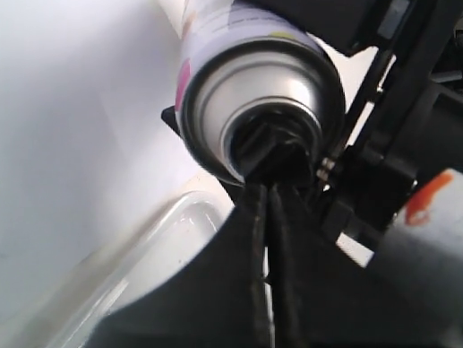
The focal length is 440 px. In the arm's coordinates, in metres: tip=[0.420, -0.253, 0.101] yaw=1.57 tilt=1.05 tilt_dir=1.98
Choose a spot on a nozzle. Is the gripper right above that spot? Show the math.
Nozzle: at (268, 145)
Where the gripper would land: (8, 190)
Error right in the image ≈ -0.001 m
Error up in the image ≈ 0.023 m
Image right, in the arm's axes = (cos(yaw), sin(yaw)) = (cos(1.57), sin(1.57)) = (0.001, 1.000)
Image up, in the arm's axes = (-sin(yaw), cos(yaw)) = (-1.000, 0.001)
Move = error right × image right + error up × image up = -0.001 × (0.001, 1.000) + 0.023 × (-1.000, 0.001) = (-0.023, -0.001) m
Target = tip + move = (0.420, -0.253) + (-0.023, -0.001) = (0.397, -0.254) m
Length of the move = √((-0.023)² + (-0.001)²) = 0.023 m
Lined up (within 0.02 m)? 0.023 ≥ 0.02, so no
